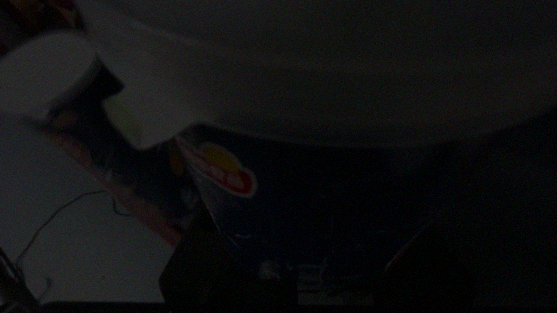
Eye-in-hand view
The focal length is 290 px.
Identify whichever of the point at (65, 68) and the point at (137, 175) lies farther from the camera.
The more distant is the point at (137, 175).

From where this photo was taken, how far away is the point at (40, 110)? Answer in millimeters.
162 mm or so.

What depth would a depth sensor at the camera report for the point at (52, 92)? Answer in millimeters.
165 mm or so.

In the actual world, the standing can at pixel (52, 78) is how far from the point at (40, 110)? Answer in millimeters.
approx 23 mm

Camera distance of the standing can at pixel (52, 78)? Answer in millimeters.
Roughly 171 mm from the viewpoint.

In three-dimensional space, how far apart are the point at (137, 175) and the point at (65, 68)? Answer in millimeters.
95 mm

